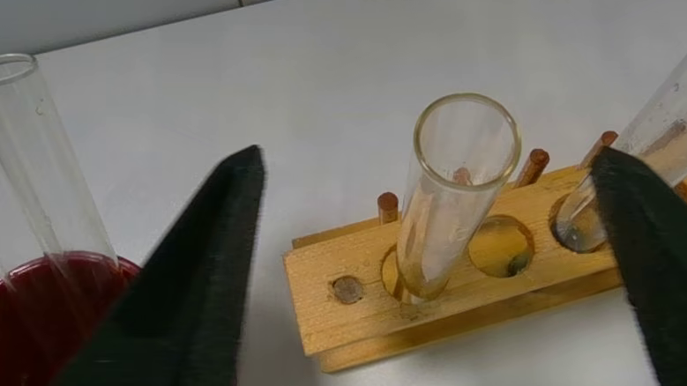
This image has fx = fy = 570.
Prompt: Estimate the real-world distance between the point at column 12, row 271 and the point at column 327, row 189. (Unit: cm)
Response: 15.2

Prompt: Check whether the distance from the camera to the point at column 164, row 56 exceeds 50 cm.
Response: no

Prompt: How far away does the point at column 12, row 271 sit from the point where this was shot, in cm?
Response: 17.8

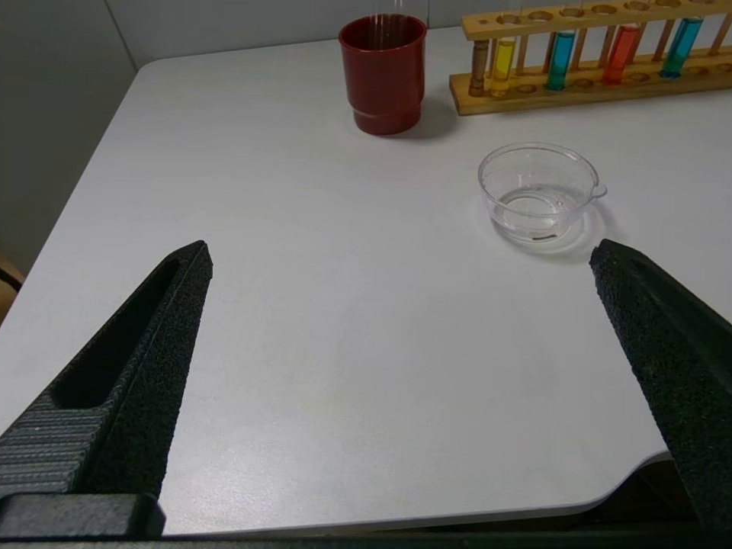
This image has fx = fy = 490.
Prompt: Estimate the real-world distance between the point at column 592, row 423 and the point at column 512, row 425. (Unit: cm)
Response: 4.6

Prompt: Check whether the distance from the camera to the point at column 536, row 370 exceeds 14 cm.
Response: yes

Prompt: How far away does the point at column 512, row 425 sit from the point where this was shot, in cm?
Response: 28.6

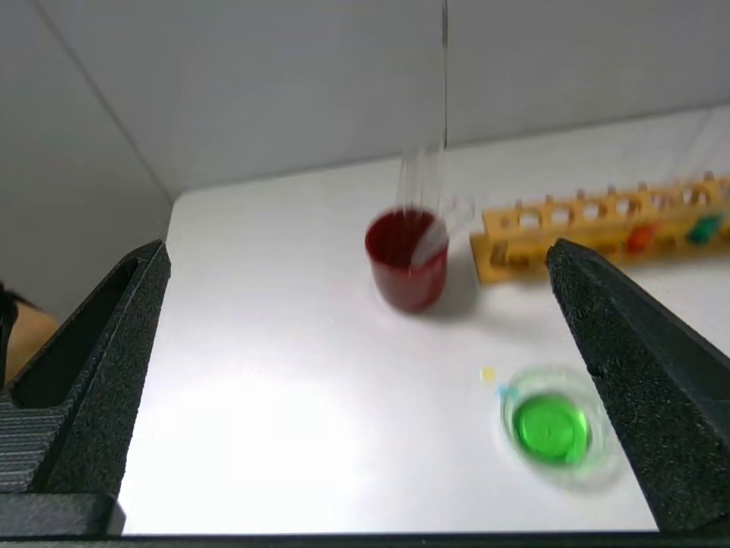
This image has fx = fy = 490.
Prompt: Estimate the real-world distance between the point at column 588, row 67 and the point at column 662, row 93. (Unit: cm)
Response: 11.1

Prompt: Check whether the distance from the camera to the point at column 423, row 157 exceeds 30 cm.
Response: yes

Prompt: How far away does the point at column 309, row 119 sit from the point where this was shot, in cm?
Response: 61.8

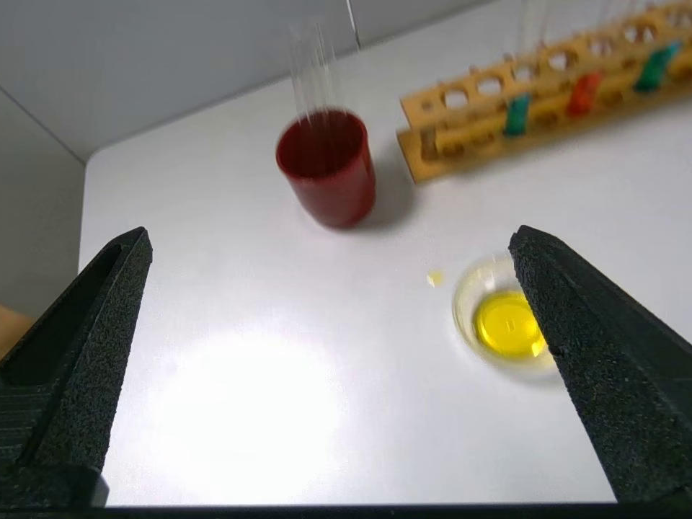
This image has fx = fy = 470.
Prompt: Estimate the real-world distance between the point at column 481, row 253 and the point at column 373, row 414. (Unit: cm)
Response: 17.0

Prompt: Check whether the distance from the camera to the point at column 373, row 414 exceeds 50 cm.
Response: no

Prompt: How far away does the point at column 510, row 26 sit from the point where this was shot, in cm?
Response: 53.6

